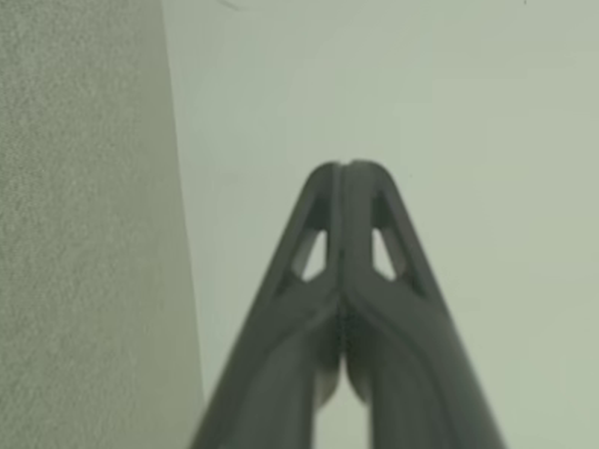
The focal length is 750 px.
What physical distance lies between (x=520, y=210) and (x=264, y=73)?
25.9 cm

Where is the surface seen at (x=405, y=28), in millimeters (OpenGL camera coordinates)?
(81, 152, -555)

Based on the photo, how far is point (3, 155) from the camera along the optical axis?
19.3 centimetres

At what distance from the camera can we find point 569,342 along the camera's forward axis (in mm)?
761

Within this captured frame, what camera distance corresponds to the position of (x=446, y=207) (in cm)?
67.0

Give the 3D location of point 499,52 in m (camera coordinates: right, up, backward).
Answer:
(0.155, 0.133, -0.557)

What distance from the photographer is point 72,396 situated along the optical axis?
28.2cm

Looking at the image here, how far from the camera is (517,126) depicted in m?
0.601

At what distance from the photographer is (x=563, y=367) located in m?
0.786

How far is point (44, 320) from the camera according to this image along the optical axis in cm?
24.6

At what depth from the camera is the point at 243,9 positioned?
1.851 feet

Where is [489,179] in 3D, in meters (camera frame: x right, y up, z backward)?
(0.164, 0.039, -0.643)

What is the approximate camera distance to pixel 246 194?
27.44 inches
